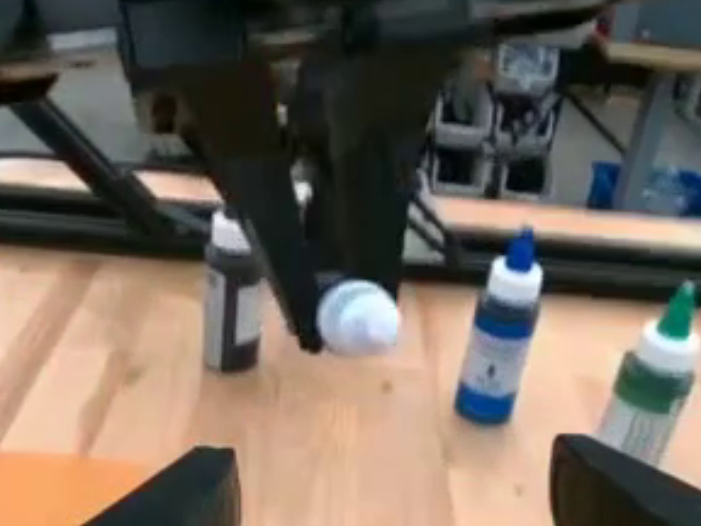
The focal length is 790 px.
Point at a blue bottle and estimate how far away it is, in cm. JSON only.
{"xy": [509, 300], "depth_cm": 41.1}
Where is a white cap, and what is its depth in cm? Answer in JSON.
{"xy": [359, 312], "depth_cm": 17.3}
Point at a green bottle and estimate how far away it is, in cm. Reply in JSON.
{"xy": [655, 373], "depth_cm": 36.8}
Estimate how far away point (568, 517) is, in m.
0.099
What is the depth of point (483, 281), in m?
0.594
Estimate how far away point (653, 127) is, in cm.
223.5
